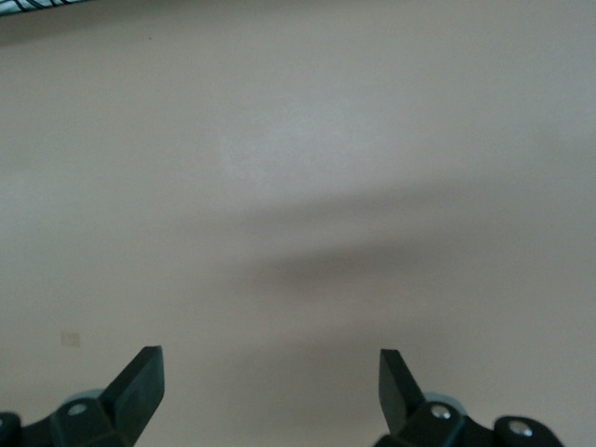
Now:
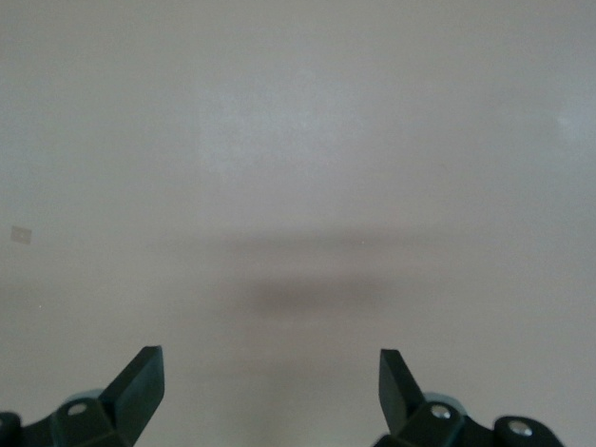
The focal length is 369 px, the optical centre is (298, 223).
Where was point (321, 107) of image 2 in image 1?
[361, 168]
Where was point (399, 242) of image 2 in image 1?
[466, 300]
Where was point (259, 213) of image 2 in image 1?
[309, 288]
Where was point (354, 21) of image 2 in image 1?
[384, 69]
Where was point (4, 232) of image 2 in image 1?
[55, 338]
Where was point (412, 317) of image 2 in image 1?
[490, 377]
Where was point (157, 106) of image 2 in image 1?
[187, 193]
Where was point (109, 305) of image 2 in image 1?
[167, 399]
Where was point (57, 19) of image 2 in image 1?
[76, 121]
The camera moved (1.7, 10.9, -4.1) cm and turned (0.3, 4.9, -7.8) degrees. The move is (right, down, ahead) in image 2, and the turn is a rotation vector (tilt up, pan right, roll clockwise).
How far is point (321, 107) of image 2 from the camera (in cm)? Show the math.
Match in image 1: (361, 168)
Lens distortion: small
Without the rotation = (361, 168) rotated by (-0.3, -4.9, 7.8) degrees = (336, 177)
Disparity in y = 177 − 107 = 70 px
Pixels from centre = 177 − 223 = -46 px
Depth = (focal length × move down − pixels from centre × move ahead) ÷ disparity = (369 × 10.9 − (-46) × (-4.1)) ÷ 70 = (4022.1 − 188.6) ÷ 70 = 3833.5 ÷ 70 = 54.8 cm
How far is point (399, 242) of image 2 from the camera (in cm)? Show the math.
Match in image 1: (466, 300)
Lens distortion: small
Without the rotation = (466, 300) rotated by (-0.3, -4.9, 7.8) degrees = (418, 319)
Disparity in y = 319 − 242 = 77 px
Pixels from centre = 319 − 223 = 96 px
Depth = (focal length × move down − pixels from centre × move ahead) ÷ disparity = (369 × 10.9 − 96 × (-4.1)) ÷ 77 = (4022.1 − (-393.6)) ÷ 77 = 4415.7 ÷ 77 = 57.3 cm
